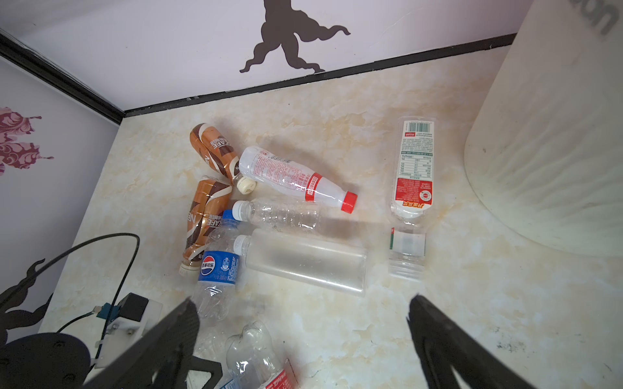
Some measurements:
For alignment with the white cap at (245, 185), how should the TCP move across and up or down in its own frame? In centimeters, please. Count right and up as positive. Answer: -9.9, -9.1
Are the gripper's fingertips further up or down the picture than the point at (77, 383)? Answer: up
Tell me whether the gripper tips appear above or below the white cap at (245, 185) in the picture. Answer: below
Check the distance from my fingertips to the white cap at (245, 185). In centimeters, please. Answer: 32.0
